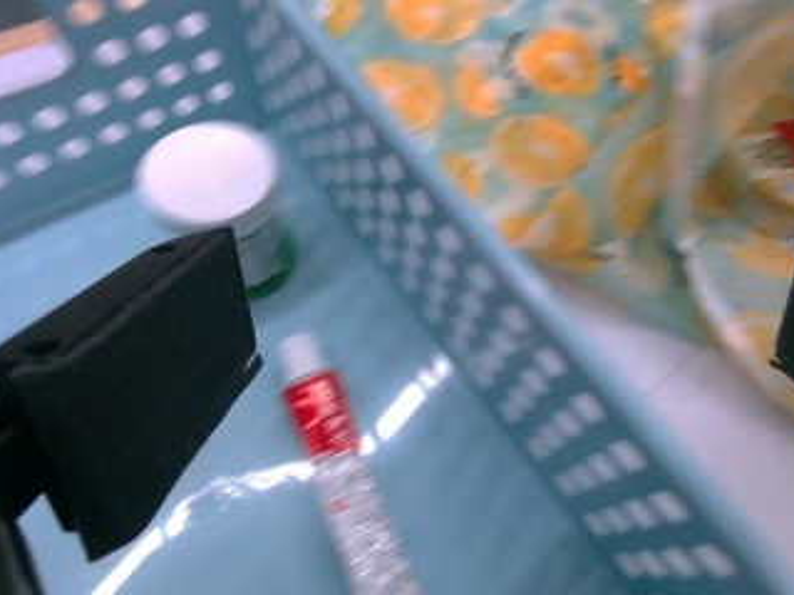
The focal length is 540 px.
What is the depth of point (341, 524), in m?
0.163
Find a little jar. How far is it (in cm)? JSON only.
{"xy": [207, 172], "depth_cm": 16.9}
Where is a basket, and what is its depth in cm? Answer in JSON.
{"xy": [549, 497], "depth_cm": 19.1}
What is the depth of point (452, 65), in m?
0.275
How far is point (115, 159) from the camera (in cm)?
22.0
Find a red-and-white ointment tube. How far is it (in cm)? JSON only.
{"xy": [378, 571], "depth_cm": 15.8}
